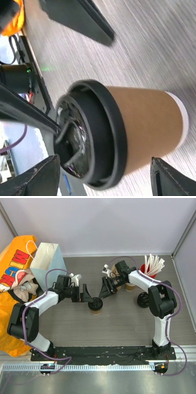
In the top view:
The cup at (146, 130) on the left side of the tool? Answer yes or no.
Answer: no
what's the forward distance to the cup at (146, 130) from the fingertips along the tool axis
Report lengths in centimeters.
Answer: 3.4 centimeters
